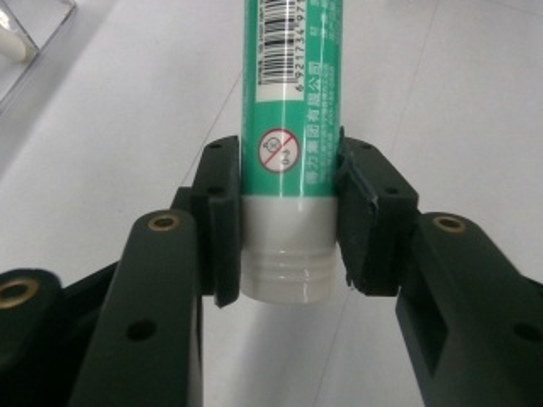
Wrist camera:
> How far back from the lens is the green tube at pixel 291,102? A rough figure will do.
Approximately 8 cm.
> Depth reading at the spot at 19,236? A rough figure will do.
Approximately 17 cm.
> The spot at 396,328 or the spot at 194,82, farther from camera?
The spot at 194,82.
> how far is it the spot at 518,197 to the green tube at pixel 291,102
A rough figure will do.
Approximately 16 cm.
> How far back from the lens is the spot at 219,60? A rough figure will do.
Approximately 21 cm.
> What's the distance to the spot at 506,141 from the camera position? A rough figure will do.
Approximately 20 cm.
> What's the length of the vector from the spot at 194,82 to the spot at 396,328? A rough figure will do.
Approximately 16 cm.
